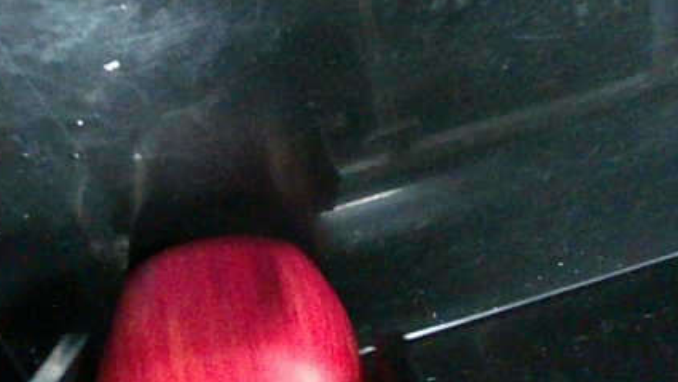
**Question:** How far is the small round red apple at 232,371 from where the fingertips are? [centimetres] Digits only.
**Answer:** 4.0

